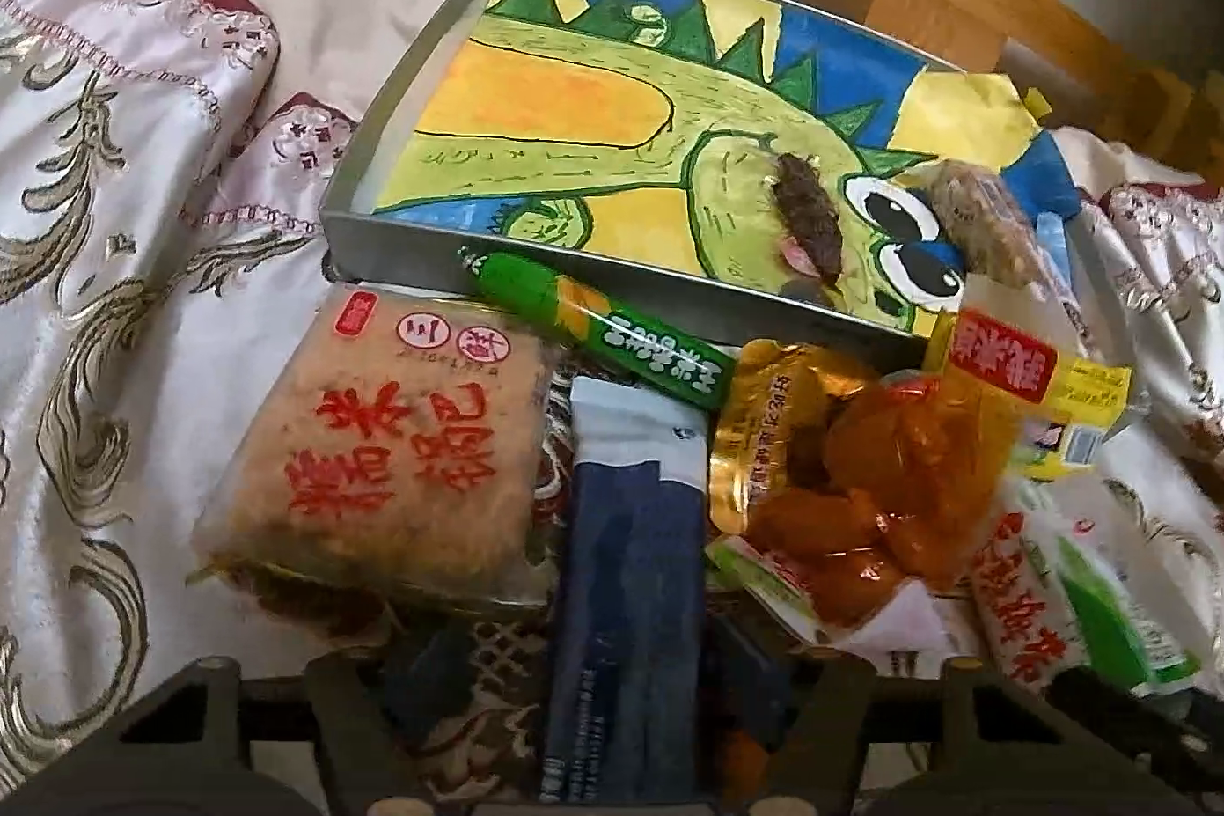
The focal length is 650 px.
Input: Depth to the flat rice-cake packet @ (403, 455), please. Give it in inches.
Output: roughly 6 inches
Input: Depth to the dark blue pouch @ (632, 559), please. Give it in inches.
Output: roughly 6 inches
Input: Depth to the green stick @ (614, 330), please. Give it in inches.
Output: roughly 8 inches
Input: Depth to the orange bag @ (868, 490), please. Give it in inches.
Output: roughly 7 inches
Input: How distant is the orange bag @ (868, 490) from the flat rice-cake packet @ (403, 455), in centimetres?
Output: roughly 12 centimetres
